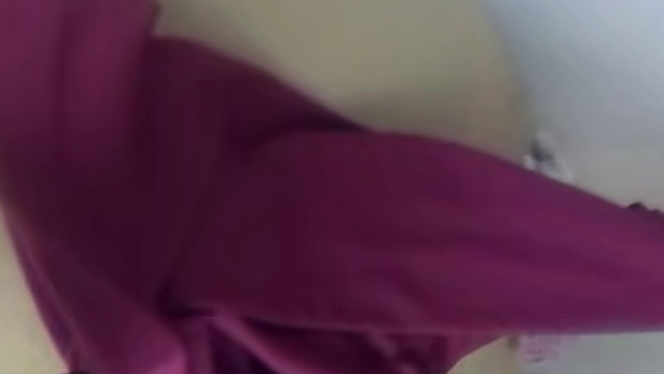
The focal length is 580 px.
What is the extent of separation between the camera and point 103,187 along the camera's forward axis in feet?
0.561

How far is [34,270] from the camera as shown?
16.0cm

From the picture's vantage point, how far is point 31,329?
0.162 m

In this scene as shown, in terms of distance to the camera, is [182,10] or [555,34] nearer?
[182,10]

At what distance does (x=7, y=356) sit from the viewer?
15.5cm

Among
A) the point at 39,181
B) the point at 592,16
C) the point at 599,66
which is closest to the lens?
the point at 39,181

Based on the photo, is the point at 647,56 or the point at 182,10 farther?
the point at 647,56

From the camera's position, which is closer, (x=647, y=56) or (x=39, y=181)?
(x=39, y=181)

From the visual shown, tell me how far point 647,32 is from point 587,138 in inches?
19.08

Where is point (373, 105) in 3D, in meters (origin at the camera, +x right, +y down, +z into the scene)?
(0.027, -0.052, 0.366)

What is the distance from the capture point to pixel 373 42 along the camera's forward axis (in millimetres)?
366

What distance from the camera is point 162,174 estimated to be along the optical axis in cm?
19.5

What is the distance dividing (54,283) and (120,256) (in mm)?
28

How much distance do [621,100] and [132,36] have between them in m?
1.011

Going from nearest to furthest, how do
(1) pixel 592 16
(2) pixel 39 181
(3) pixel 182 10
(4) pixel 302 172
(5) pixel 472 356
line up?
(2) pixel 39 181, (3) pixel 182 10, (4) pixel 302 172, (5) pixel 472 356, (1) pixel 592 16

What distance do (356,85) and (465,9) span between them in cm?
25.5

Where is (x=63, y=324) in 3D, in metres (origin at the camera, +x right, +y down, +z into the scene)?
(-0.084, 0.042, 0.164)

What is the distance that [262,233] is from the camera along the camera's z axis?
9.30 inches

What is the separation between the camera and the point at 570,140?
1.227 metres

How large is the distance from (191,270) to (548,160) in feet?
2.388

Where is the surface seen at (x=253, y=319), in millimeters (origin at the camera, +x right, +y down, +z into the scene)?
(-31, 52, 224)

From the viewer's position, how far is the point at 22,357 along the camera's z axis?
159 millimetres
